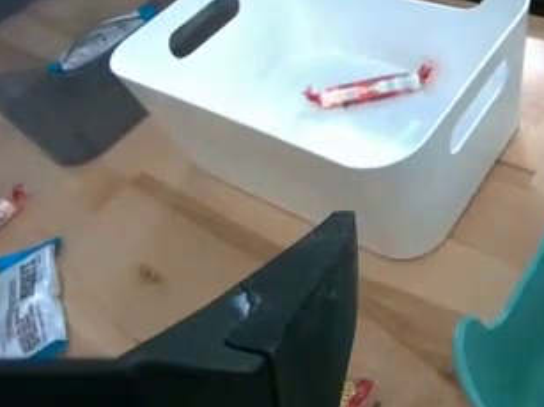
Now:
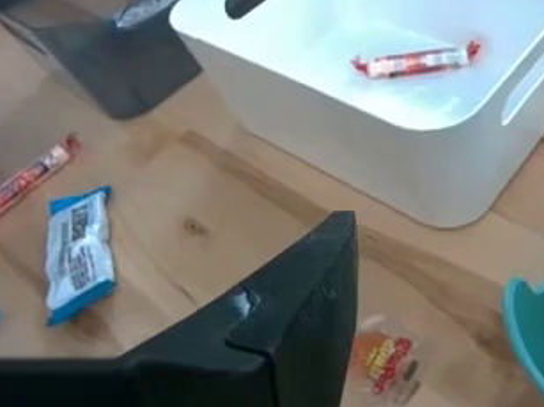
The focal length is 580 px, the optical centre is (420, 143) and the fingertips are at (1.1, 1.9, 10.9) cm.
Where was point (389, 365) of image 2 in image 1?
out of view
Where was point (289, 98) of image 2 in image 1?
[238, 138]
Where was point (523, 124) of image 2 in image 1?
[475, 149]
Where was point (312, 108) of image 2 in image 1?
[262, 148]
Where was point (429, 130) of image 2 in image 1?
[377, 167]
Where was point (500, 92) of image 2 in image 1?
[446, 122]
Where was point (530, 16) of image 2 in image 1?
[476, 40]
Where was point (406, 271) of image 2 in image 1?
[368, 307]
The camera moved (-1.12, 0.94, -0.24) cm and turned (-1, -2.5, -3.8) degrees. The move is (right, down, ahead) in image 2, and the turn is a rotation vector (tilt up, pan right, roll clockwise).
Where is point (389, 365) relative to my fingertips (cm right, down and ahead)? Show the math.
Match in image 1: out of view, so can't triangulate
Depth by eye ≈ 24.4 cm
Right of the camera = (x - centre x) * depth / focal length = (389 - 420) * 24.4 / 580 = -1.3 cm
Down from the camera = (y - centre y) * depth / focal length = (365 - 143) * 24.4 / 580 = 9.3 cm
From the fingertips = (right, down, depth) - fingertips = (-1.3, 9.3, 24.4) - (1.1, 1.9, 10.9) = (-2.4, 7.4, 13.5) cm
Would the fingertips close on that exact spot? no
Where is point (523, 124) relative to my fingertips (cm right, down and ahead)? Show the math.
Match in image 1: (475, 149)
Lens distortion: small
With the camera's turn undone = (475, 149) rotated by (1, 2.5, 3.8) degrees = (500, 143)
Shift in x = 500 - 523 = -23 px
Pixels from centre = 500 - 420 = 80 px
Depth = (focal length * move right - pixels from centre * move ahead) / shift = (580 * (-1.12) - 80 * (-0.24)) / (-23) = (-649.6 - (-19.2)) / (-23) = -630.4 / (-23) = 27.4 cm
Right of the camera = (x - centre x) * depth / focal length = (523 - 420) * 27.4 / 580 = 4.9 cm
Down from the camera = (y - centre y) * depth / focal length = (124 - 143) * 27.4 / 580 = -0.9 cm
From the fingertips = (right, down, depth) - fingertips = (4.9, -0.9, 27.4) - (1.1, 1.9, 10.9) = (3.8, -2.8, 16.5) cm
Would the fingertips close on that exact spot? no
